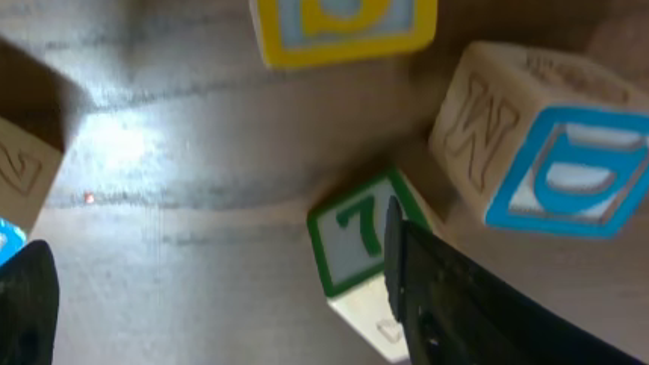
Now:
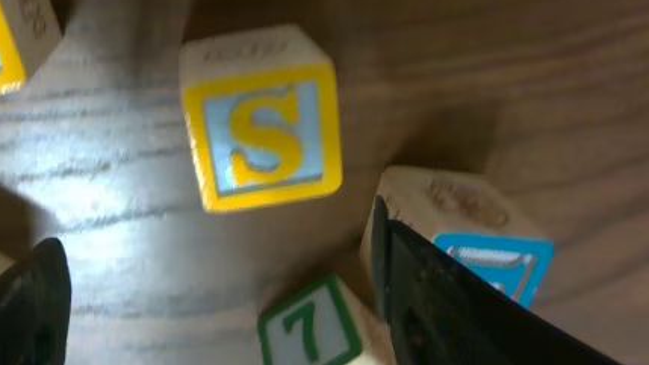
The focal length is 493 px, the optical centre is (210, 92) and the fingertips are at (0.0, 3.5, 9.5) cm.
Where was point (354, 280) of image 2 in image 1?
[420, 177]
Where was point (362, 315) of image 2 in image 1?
[428, 215]
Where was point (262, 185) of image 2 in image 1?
[337, 35]
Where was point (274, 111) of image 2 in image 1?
out of view
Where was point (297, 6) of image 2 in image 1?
out of view
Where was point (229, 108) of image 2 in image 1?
out of view
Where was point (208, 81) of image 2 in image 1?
out of view
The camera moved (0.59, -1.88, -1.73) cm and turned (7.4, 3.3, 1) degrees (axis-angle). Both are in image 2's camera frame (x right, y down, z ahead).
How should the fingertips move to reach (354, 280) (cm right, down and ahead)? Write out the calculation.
Same point in image 1: (420, 177)
Lens distortion: small
Corrected for the turn = (420, 177) rotated by (-7.4, -3.3, -1) degrees = (395, 238)
Parallax in y = 238 - 280 = -42 px
Pixels from centre = 238 - 92 = 146 px
Depth = (focal length * move down - pixels from centre * move ahead) / parallax = (493 * (-1.88) - 146 * (-1.73)) / (-42) = (-926.84 - (-252.58)) / (-42) = -674.26 / (-42) = 16.1 cm
Right of the camera = (x - centre x) * depth / focal length = (354 - 210) * 16.1 / 493 = 4.7 cm
Down from the camera = (y - centre y) * depth / focal length = (280 - 92) * 16.1 / 493 = 6.1 cm
From the fingertips = (right, down, depth) - fingertips = (4.7, 6.1, 16.1) - (0.0, 3.5, 9.5) = (4.7, 2.6, 6.6) cm
Would the fingertips close on that exact spot? no
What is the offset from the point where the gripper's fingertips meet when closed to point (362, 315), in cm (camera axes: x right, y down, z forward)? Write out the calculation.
Same point in image 1: (428, 215)
Lens distortion: small
Corrected for the turn = (428, 215) rotated by (-7.4, -3.3, -1) degrees = (406, 278)
Parallax in x = 406 - 362 = 44 px
Pixels from centre = 406 - 210 = 196 px
Depth = (focal length * move right - pixels from centre * move ahead) / parallax = (493 * 0.59 - 196 * (-1.73)) / 44 = (290.87 - (-339.08)) / 44 = 629.95 / 44 = 14.3 cm
Right of the camera = (x - centre x) * depth / focal length = (362 - 210) * 14.3 / 493 = 4.4 cm
Down from the camera = (y - centre y) * depth / focal length = (315 - 92) * 14.3 / 493 = 6.5 cm
From the fingertips = (right, down, depth) - fingertips = (4.4, 6.5, 14.3) - (0.0, 3.5, 9.5) = (4.4, 3.0, 4.8) cm
Would the fingertips close on that exact spot? no
